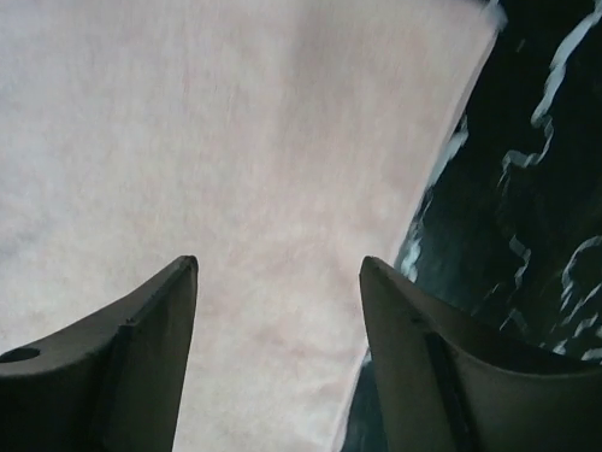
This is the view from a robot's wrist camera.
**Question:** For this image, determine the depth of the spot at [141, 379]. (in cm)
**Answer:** Approximately 9.1 cm

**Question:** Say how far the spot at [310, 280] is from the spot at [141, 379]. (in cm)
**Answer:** Approximately 18.7 cm

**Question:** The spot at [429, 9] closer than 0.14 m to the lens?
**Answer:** No

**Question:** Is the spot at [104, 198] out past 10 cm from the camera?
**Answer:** Yes

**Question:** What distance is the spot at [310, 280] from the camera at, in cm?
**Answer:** Approximately 27.4 cm

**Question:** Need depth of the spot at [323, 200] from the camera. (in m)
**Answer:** Approximately 0.255 m

